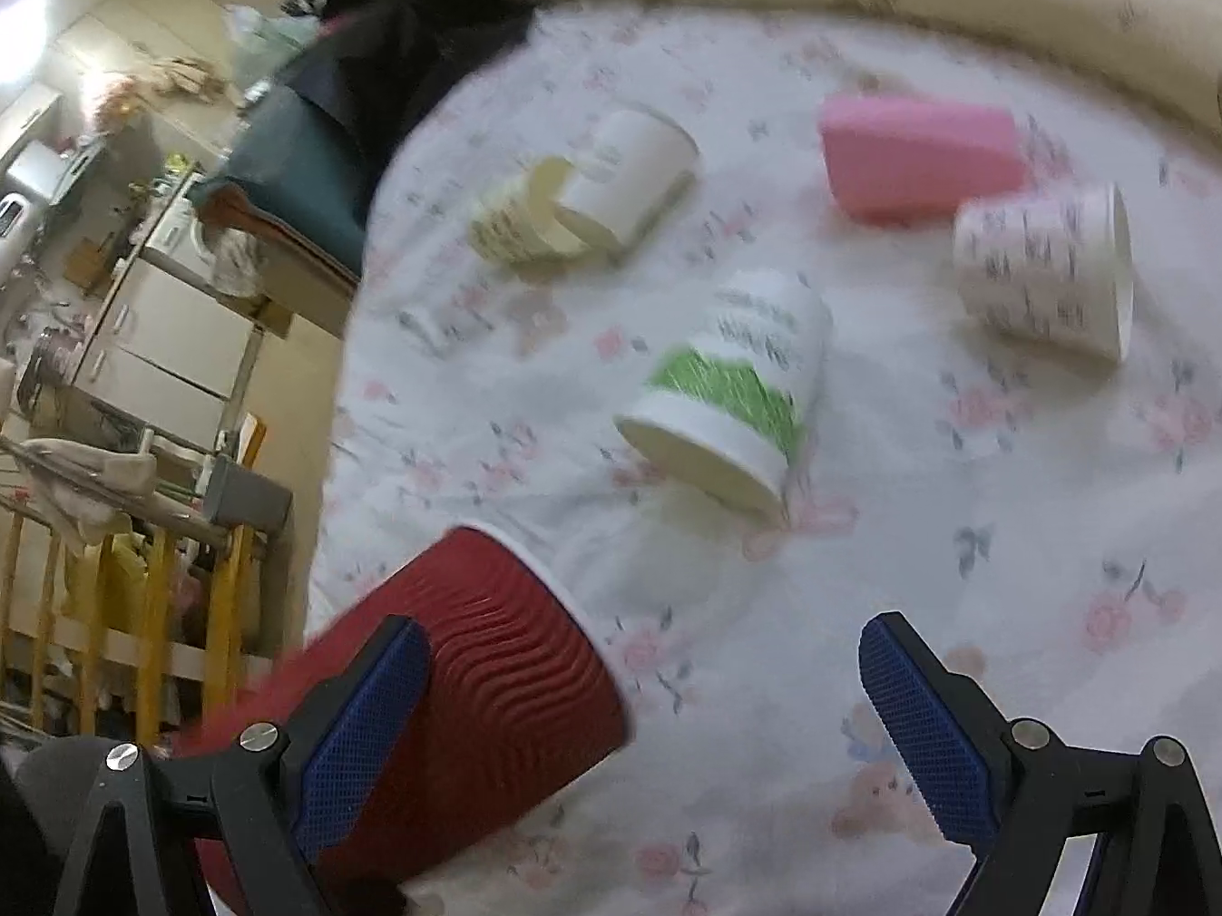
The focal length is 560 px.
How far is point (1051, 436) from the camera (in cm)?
17.8
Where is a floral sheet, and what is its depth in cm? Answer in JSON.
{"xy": [779, 862], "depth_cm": 16.8}
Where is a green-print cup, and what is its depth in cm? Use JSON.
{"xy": [718, 415], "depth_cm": 19.0}
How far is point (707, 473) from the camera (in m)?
0.216
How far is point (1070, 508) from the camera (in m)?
0.166
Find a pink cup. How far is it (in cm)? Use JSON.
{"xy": [900, 158], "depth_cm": 21.2}
